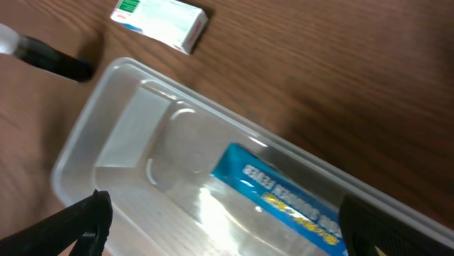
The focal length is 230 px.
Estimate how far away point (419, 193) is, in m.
0.19
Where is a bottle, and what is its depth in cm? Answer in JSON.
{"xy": [19, 45], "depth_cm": 25.2}
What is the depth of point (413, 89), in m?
0.20
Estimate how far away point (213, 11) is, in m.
0.28
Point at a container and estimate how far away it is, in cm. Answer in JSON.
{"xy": [153, 134], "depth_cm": 28.7}
